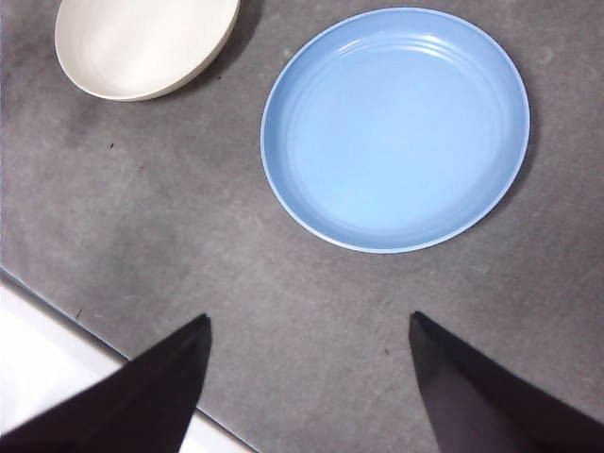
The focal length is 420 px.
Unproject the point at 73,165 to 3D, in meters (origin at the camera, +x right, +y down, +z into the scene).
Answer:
(-0.229, -0.058, 0.414)

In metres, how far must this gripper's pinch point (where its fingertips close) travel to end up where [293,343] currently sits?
0.211

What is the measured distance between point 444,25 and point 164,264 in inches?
11.85

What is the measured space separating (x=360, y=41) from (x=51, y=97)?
0.322 m

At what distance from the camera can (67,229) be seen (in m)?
0.397

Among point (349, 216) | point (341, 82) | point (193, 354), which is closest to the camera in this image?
point (193, 354)

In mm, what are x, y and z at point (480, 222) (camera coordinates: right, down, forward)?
(126, -2, 315)

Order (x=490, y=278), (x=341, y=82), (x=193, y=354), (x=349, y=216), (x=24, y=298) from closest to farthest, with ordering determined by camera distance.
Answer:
1. (x=193, y=354)
2. (x=490, y=278)
3. (x=349, y=216)
4. (x=341, y=82)
5. (x=24, y=298)

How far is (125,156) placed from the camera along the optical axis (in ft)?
1.319

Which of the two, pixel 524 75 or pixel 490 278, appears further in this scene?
pixel 524 75

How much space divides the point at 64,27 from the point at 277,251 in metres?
0.318

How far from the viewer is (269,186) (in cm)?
36.1

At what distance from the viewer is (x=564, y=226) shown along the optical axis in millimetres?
301

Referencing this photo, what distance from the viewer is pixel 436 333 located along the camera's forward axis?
10.6 cm

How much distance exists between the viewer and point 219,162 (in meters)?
0.377

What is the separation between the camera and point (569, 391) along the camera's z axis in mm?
276

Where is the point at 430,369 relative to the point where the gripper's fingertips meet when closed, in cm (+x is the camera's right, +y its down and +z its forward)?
(2.9, 0.6, -1.9)

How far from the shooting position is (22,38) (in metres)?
0.475

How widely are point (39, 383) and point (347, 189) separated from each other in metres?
0.309

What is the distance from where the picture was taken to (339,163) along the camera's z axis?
346 millimetres

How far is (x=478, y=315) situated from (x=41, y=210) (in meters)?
0.398

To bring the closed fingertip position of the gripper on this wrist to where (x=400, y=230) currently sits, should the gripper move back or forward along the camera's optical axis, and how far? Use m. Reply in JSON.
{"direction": "forward", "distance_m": 0.194}

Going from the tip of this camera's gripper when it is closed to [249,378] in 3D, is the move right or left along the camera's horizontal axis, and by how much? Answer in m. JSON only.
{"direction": "left", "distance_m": 0.047}

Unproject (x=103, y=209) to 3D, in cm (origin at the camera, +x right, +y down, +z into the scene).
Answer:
(-19.0, -1.5, 39.3)

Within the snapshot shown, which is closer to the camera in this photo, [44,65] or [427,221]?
[427,221]

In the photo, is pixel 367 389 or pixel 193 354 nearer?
pixel 193 354

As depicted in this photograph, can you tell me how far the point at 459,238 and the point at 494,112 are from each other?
0.326ft
